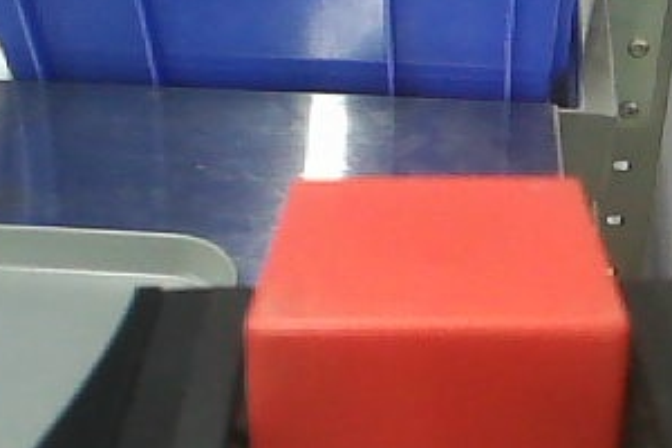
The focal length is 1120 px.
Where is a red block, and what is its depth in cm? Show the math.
Location: (440, 321)
Endpoints: (249, 405), (621, 405)
Size in pixels = 621 - 249 = 372 px
True size ≈ 3.1 cm
Depth = focal length * true size / size in pixels = 1120 * 3.1 / 372 = 9.3 cm
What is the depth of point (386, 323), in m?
0.090
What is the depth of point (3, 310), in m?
0.458
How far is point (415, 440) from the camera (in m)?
0.094
